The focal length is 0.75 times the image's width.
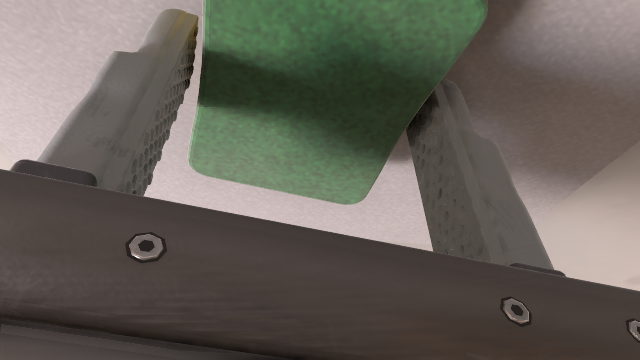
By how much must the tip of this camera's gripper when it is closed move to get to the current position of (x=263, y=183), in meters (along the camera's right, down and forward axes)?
(-0.017, 0.034, 0.023)

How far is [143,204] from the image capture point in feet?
0.21

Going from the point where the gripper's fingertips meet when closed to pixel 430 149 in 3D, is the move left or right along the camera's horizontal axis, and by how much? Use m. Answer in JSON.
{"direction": "right", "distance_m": 0.034}

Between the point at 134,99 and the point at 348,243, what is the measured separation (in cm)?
5.8

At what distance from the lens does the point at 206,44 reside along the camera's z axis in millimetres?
121

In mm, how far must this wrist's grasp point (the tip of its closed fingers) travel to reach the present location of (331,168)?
32

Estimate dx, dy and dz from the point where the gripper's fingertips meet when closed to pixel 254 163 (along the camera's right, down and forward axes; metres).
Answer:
(-0.019, 0.027, 0.013)

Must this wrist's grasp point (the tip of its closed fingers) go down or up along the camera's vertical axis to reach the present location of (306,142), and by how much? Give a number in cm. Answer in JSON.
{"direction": "down", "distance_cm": 2.1}

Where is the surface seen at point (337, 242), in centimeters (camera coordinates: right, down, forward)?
(0.2, 0.9, 6.8)

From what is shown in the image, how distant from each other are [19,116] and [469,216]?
187mm

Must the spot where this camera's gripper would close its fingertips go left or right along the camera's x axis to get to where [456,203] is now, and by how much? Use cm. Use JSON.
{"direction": "right", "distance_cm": 3.5}

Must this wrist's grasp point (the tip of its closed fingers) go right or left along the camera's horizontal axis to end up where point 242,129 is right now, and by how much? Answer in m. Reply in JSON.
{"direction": "left", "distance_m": 0.021}

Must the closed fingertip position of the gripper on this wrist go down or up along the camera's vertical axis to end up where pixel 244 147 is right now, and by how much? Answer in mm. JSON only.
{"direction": "down", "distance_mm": 22}

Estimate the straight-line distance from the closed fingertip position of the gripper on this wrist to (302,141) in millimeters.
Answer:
21

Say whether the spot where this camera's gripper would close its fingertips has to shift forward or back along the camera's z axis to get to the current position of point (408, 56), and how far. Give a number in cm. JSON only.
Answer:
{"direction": "back", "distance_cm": 2.9}

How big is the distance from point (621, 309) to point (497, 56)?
0.10m

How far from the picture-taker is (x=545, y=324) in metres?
0.07

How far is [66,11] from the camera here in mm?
156

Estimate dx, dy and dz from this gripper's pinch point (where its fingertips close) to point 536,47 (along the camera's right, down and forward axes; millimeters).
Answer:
(72, -10, 5)

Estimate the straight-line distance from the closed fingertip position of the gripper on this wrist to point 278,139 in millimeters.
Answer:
22
